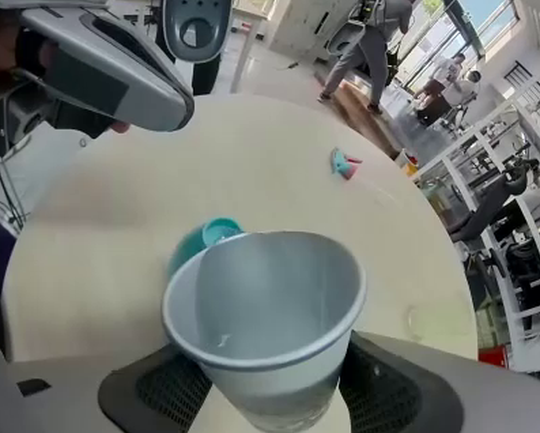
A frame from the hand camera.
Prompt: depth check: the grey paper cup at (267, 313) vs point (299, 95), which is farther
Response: point (299, 95)

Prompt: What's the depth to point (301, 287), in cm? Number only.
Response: 9.3

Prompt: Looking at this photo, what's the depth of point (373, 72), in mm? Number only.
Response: 1991

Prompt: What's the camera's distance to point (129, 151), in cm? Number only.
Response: 27.8

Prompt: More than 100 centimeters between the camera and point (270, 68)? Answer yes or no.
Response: Yes

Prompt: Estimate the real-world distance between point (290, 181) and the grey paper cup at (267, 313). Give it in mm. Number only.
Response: 294

